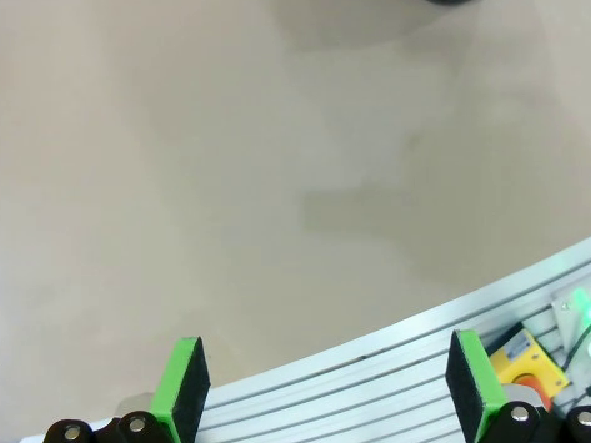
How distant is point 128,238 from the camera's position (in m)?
0.353

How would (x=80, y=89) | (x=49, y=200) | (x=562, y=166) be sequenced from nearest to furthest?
(x=562, y=166), (x=80, y=89), (x=49, y=200)

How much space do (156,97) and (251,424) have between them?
1.404ft

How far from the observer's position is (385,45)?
0.280 m

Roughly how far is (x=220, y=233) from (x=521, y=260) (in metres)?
0.224

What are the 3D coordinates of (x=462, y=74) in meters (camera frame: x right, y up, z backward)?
(0.110, 0.098, -0.276)

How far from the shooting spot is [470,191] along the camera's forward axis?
0.296m

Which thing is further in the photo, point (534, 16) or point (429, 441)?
point (429, 441)

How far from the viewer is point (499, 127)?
281mm

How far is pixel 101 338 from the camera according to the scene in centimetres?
38.6

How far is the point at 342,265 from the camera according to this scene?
326mm

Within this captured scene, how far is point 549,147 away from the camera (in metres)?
0.278

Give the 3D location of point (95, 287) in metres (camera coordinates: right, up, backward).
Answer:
(-0.177, -0.058, -0.372)

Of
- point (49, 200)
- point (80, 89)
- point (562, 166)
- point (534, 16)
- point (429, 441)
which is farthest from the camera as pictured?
point (429, 441)

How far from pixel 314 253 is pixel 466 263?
0.364ft

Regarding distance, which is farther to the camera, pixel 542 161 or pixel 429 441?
pixel 429 441

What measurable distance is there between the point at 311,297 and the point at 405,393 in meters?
0.249

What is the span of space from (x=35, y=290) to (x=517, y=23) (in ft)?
1.530

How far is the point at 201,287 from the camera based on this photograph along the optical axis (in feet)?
1.153

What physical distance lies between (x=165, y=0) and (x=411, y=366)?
442 mm

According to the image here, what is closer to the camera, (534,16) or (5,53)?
(534,16)

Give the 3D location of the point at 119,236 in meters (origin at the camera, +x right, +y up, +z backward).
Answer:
(-0.144, -0.012, -0.353)

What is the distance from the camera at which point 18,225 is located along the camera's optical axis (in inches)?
14.68
